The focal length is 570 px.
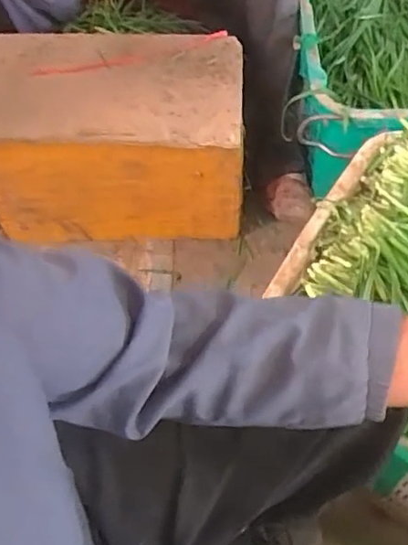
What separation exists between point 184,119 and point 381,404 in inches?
25.38

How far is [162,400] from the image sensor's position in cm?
43.2

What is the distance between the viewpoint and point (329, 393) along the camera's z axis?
1.374 feet

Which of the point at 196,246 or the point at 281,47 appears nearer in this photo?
the point at 281,47

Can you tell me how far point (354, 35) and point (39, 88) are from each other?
2.099 ft

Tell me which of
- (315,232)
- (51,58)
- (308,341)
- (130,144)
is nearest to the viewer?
(308,341)

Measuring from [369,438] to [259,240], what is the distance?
792 mm

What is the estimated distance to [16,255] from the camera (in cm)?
37.1

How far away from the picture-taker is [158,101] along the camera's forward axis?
3.146ft

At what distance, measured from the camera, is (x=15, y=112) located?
94.1 cm

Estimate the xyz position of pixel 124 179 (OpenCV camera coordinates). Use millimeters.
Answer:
(-147, -172, 1042)

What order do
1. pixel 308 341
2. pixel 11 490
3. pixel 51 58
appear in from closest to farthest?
pixel 11 490, pixel 308 341, pixel 51 58

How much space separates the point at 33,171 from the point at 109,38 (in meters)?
0.295

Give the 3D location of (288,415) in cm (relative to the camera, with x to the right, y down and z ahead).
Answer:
(6.4, 10.8, 43.3)

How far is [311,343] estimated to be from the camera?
0.419 meters

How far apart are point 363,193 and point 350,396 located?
499mm

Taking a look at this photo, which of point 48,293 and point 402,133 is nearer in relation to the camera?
point 48,293

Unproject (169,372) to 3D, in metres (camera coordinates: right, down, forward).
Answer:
(-0.026, 0.075, 0.435)

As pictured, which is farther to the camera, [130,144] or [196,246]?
[196,246]

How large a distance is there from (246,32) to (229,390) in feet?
2.966

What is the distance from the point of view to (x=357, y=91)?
3.625 feet

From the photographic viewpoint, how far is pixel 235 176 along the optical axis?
3.346 feet

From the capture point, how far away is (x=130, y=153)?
3.132ft
